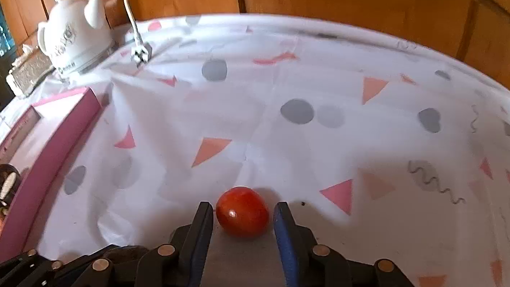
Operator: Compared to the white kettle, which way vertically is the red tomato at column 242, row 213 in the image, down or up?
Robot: down
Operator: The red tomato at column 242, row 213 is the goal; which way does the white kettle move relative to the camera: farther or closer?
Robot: closer
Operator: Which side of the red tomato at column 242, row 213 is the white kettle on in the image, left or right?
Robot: left
